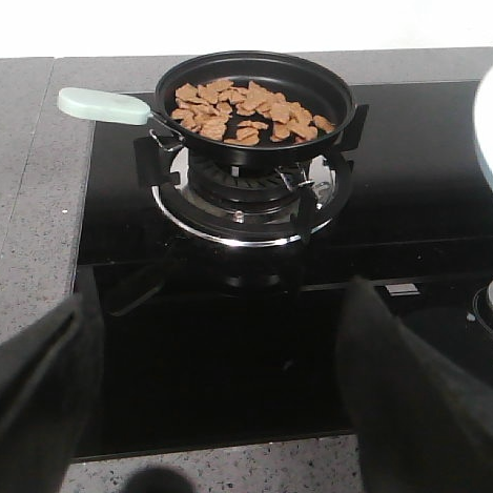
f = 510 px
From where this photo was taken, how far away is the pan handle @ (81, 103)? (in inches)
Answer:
About 13.5 in
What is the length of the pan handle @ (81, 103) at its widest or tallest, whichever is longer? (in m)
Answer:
About 0.062 m
